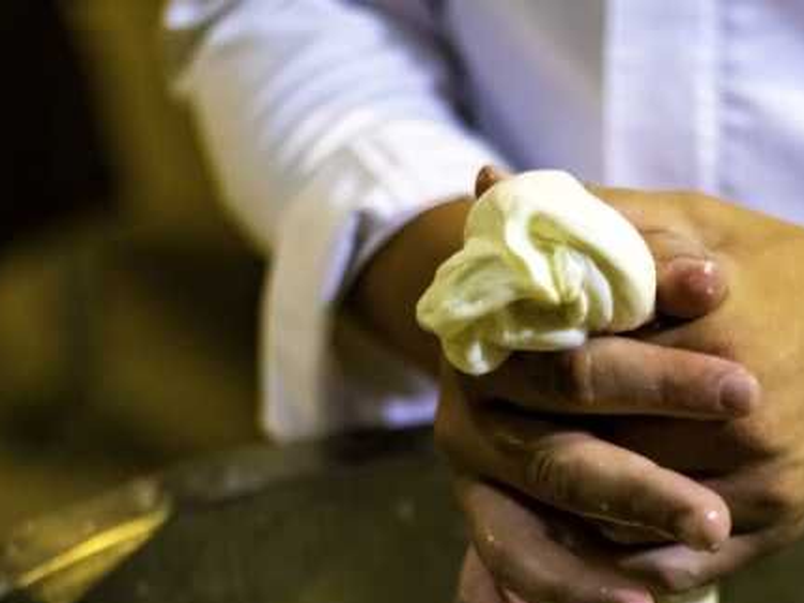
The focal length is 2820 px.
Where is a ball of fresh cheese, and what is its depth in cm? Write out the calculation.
Location: (538, 273)
Edge pixels: (419, 324), (637, 233)
Size in pixels = sqrt((637 - 419)^2 + (324 - 233)^2) = 236 px
Physical size ≈ 8.9 cm
Depth = focal length * physical size / size in pixels = 2820 * 8.9 / 236 = 106.3 cm
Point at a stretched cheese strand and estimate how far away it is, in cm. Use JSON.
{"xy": [556, 307], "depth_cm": 107.5}
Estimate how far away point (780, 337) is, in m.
1.120
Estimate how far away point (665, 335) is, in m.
1.109
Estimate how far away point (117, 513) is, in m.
1.271
